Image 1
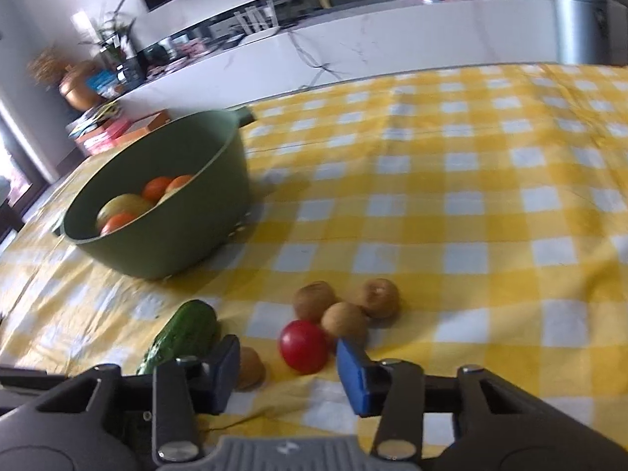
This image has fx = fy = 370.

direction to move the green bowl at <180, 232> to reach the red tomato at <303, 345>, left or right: right
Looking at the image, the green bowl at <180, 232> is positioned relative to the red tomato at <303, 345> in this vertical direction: up.
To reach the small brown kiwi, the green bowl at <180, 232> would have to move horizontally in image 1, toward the right.
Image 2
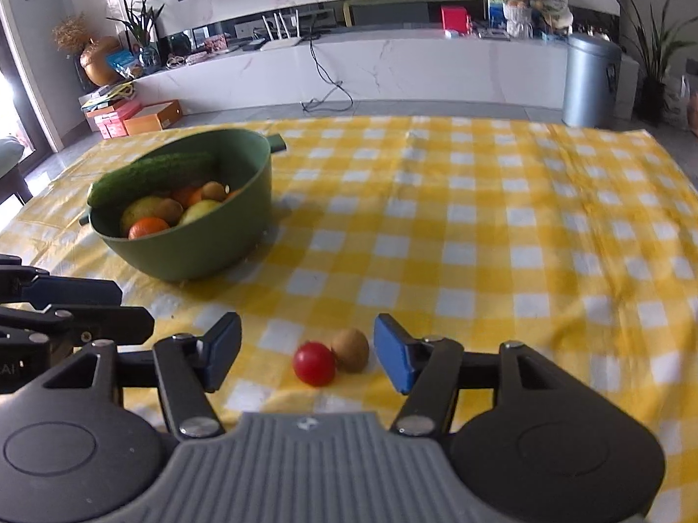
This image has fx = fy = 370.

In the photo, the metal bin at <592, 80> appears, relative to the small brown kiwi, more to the right.
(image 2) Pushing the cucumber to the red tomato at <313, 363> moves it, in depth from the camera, closer
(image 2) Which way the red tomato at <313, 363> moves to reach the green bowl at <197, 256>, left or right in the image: left.
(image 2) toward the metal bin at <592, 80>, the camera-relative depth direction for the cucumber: farther
